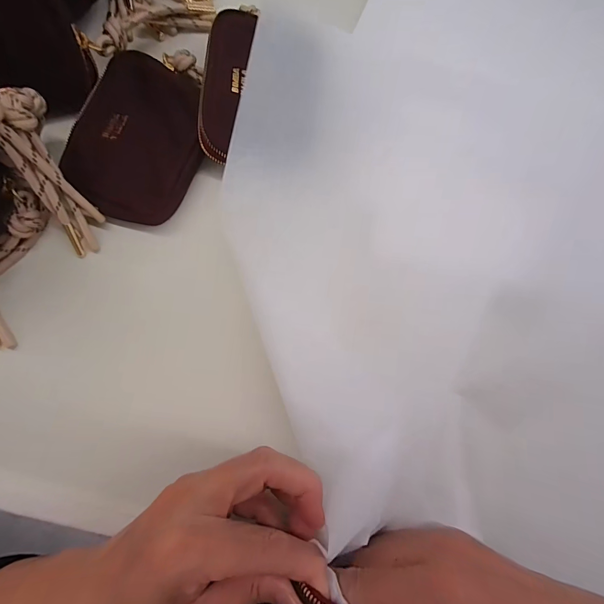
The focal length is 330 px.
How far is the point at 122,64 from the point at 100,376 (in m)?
0.229

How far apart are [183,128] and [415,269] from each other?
0.201 meters

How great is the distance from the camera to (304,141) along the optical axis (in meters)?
0.238

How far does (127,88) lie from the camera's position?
9.53 inches

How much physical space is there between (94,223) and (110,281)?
43mm

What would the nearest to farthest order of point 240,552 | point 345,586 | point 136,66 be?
point 240,552
point 345,586
point 136,66

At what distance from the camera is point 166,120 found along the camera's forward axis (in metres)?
0.240

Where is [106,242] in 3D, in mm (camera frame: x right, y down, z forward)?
(-142, -44, 238)

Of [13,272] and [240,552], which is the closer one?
[240,552]

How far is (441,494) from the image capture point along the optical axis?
21.9 centimetres

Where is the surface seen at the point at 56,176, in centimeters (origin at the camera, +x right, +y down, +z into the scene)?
(-15.5, -7.9, 20.5)

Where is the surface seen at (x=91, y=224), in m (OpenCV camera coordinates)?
(-0.148, -0.055, 0.229)

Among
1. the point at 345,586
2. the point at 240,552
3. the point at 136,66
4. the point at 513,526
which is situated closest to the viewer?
the point at 240,552

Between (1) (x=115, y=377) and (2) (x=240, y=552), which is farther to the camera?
(1) (x=115, y=377)

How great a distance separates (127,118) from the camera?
23.8 centimetres

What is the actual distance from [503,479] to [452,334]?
0.343ft

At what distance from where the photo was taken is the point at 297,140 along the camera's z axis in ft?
0.772

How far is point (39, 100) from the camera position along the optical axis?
0.209 metres

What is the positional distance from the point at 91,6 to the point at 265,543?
393 mm

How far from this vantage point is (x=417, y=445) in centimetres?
22.3

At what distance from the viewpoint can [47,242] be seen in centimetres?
23.3

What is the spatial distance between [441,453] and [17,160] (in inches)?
12.79

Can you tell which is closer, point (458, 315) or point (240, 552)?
point (240, 552)
